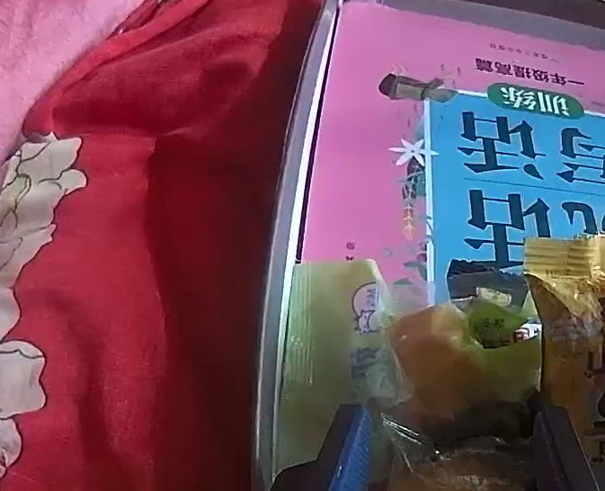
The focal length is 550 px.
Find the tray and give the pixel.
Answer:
[299,166]

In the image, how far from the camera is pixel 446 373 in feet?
0.460

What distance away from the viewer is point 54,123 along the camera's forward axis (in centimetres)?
24.7

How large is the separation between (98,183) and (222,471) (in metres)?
0.141

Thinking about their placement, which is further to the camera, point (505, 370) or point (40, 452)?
point (40, 452)

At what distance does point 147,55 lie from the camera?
0.832ft

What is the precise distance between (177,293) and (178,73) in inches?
4.34

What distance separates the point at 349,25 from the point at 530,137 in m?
0.111

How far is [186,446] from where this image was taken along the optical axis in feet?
0.554

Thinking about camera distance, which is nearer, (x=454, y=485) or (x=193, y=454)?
(x=454, y=485)

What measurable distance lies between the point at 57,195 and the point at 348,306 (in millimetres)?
146

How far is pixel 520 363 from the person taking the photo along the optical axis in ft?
0.437

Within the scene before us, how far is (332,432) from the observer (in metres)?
0.109

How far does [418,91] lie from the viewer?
0.254m

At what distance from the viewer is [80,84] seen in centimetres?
24.9

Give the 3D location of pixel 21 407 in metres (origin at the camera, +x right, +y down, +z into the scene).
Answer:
(-0.107, 0.055, 0.179)

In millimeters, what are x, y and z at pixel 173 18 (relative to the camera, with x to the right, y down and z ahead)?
(-75, -120, 279)

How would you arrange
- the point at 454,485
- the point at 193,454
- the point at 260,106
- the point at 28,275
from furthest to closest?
the point at 260,106
the point at 28,275
the point at 193,454
the point at 454,485
